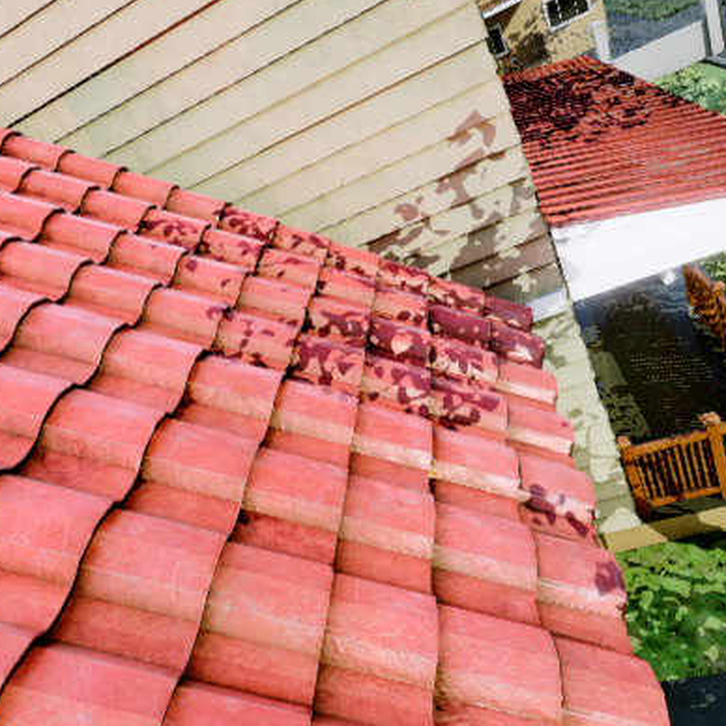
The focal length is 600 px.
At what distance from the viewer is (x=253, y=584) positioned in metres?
2.10

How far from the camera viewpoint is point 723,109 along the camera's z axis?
15862mm

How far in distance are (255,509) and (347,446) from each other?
2.09 ft

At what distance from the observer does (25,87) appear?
14.7ft

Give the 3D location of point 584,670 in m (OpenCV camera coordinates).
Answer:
(0.83, 1.16, 2.27)

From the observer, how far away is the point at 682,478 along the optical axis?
6.17 meters

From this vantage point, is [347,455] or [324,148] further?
[324,148]

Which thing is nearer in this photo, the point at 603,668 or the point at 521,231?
the point at 603,668

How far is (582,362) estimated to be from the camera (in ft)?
17.7

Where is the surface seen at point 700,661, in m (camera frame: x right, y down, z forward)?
(3.03, 2.68, 5.46)

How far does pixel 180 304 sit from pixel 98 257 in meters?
0.70

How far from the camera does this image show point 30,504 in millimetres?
2046

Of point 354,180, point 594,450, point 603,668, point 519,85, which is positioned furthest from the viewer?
point 519,85

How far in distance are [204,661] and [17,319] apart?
72.9 inches

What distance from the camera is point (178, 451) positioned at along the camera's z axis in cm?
249

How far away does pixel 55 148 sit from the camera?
4.48 metres

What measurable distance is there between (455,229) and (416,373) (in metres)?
1.77

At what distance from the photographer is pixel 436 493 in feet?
9.68

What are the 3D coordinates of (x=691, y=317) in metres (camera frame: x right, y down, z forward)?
(4.70, -0.66, 8.74)

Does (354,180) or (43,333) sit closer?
(43,333)

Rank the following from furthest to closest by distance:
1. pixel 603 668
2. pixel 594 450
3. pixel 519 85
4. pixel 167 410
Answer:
pixel 519 85 → pixel 594 450 → pixel 167 410 → pixel 603 668

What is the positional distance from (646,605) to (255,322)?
5.08 metres

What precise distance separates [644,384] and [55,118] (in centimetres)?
740
